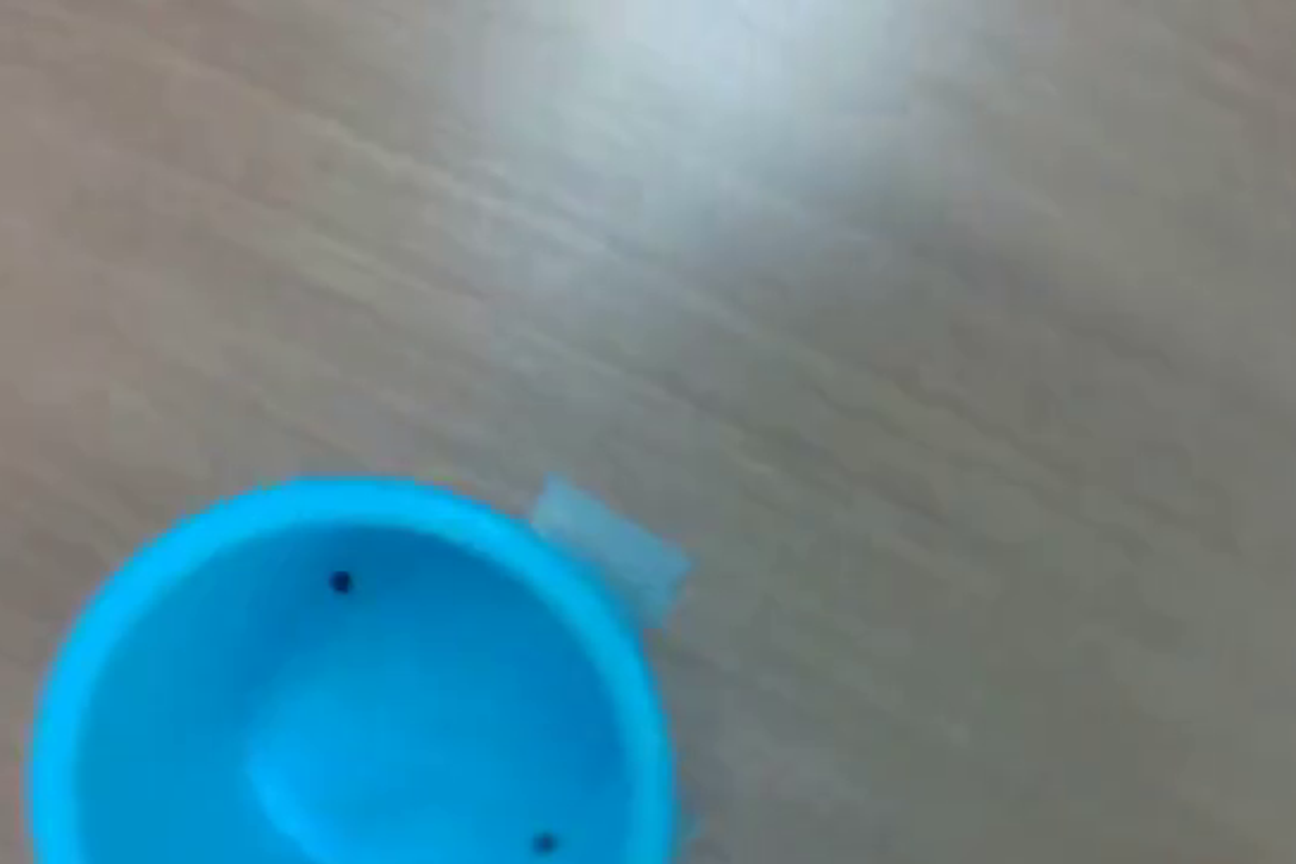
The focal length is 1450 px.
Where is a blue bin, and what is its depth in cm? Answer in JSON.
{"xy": [351, 762], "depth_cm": 29.7}
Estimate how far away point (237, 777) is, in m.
0.292
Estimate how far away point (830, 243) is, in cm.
28.6
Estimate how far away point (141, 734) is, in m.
0.253
